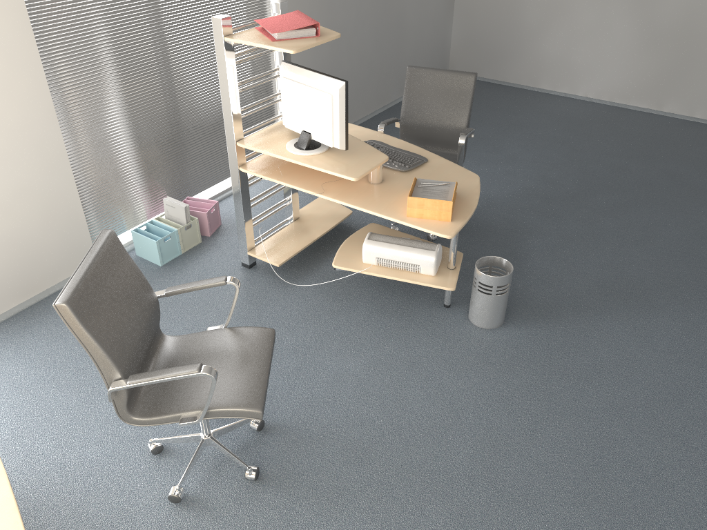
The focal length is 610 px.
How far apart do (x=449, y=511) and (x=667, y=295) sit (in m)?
2.16

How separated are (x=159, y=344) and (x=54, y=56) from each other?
1.89 m

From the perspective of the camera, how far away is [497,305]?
3430 mm

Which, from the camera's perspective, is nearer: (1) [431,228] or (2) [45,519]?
(2) [45,519]

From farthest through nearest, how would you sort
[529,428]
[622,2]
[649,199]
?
[622,2]
[649,199]
[529,428]

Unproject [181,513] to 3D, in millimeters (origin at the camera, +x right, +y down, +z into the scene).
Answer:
(-712, 1033, 2541)

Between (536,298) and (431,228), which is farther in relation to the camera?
(536,298)

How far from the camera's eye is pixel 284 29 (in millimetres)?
3136

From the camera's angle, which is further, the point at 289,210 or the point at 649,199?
the point at 649,199

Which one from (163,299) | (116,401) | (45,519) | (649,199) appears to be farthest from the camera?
(649,199)

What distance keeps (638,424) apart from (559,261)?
140 cm

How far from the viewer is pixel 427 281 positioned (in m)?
3.43

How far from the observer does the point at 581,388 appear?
3.13 m

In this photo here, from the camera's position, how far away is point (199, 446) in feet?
8.81

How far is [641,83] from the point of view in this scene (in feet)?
20.9

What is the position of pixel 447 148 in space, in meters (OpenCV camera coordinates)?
(0.67, -0.83, 4.33)

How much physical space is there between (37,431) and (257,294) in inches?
55.4

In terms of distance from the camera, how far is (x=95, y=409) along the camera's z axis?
3.01m

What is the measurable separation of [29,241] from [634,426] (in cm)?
343

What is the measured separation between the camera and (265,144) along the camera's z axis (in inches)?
137

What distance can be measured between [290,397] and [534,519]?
1.26m

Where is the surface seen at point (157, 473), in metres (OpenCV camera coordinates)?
(-0.87, 0.92, 2.70)

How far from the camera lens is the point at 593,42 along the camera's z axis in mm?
6455
